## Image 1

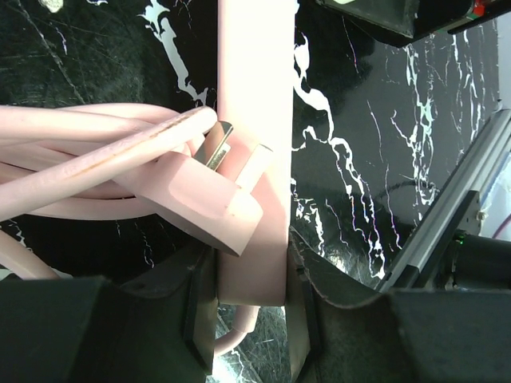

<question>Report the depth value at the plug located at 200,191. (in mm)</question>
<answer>91 mm.</answer>
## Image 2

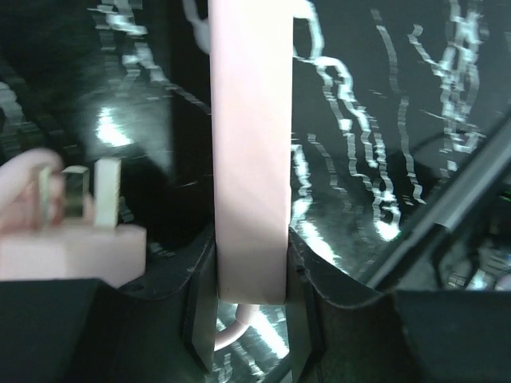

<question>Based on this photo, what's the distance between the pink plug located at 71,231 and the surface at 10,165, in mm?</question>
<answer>31 mm.</answer>
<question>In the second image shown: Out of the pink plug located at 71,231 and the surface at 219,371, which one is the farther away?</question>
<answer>The surface at 219,371.</answer>
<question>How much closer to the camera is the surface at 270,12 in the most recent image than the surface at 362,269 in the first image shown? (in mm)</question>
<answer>152 mm.</answer>
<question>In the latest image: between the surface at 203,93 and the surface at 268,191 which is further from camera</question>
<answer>The surface at 203,93.</answer>
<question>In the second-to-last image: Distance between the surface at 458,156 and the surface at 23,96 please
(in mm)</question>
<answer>421 mm.</answer>
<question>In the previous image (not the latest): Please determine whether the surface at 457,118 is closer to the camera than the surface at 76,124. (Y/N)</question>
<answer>N.</answer>
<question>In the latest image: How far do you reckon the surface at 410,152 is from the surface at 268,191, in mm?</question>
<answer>159 mm.</answer>
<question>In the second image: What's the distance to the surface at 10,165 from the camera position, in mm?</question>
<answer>105 mm.</answer>
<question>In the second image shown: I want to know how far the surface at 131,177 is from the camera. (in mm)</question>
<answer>128 mm.</answer>
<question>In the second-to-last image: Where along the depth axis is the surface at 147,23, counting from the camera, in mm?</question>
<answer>123 mm.</answer>
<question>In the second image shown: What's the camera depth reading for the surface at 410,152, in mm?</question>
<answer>225 mm.</answer>
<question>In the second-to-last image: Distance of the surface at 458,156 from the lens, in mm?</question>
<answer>373 mm.</answer>
